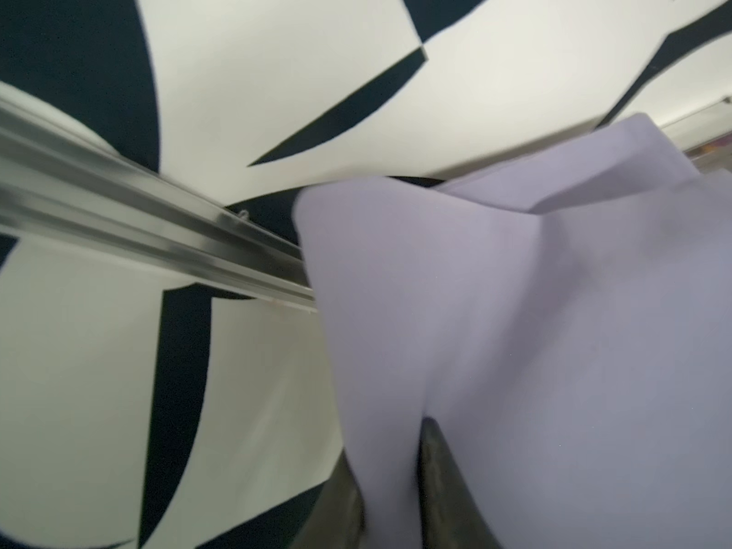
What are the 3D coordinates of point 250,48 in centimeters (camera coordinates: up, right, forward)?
(8.2, -4.4, 12.1)

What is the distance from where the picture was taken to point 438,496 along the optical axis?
0.214ft

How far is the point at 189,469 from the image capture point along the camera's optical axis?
0.551 ft

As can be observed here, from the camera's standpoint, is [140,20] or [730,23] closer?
[140,20]

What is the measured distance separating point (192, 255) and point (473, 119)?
17.9 centimetres

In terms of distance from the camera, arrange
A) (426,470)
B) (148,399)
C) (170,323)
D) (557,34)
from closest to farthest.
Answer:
(426,470) → (557,34) → (148,399) → (170,323)

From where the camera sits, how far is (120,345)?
16.2 cm

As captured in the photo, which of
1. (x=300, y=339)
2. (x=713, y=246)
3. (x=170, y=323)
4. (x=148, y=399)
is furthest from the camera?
(x=300, y=339)

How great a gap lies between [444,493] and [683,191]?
0.15m

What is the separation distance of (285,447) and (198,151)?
0.18 m

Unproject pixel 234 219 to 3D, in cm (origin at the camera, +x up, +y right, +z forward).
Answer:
(3.4, -8.3, 20.4)

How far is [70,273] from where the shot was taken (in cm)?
15.4

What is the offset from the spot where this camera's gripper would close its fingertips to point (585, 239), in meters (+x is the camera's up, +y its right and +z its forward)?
(0.062, 0.084, 0.025)

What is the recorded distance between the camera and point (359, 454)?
0.08 m

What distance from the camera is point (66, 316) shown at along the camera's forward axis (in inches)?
5.89

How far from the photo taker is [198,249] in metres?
0.19

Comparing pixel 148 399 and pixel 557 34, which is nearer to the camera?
pixel 557 34

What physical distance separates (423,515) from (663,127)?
0.825ft

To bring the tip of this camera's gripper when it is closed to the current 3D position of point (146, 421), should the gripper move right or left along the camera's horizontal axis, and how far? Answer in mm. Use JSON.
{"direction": "left", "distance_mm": 112}

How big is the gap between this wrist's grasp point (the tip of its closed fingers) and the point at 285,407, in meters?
0.15

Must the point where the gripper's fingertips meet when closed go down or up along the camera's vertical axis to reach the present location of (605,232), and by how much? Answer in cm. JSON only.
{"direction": "up", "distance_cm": 6.4}

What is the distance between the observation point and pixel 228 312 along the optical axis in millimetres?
216

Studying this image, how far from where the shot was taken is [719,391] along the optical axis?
0.09 meters

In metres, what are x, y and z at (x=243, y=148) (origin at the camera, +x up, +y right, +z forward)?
(0.061, -0.062, 0.161)

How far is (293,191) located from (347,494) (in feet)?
0.53

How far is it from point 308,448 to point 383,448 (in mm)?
182

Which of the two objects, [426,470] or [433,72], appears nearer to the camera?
[426,470]
